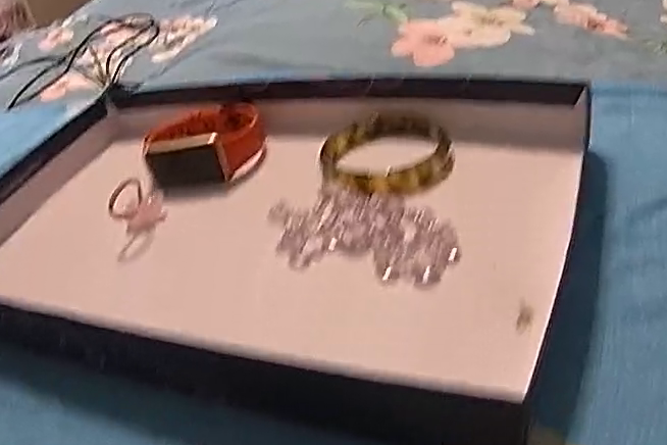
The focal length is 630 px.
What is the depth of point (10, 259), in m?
0.312
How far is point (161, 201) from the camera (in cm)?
31.3
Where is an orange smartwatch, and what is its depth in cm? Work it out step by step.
Pixel: (211, 145)
Endpoints: (145, 159), (265, 138)
Apparent span = sqrt((265 - 145)**2 + (159 - 138)**2) = 122 px
Physical span ~ 6.2 cm
Depth = focal length * physical span / apparent span = 630 * 6.2 / 122 = 32.0 cm
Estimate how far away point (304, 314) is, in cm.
22.5
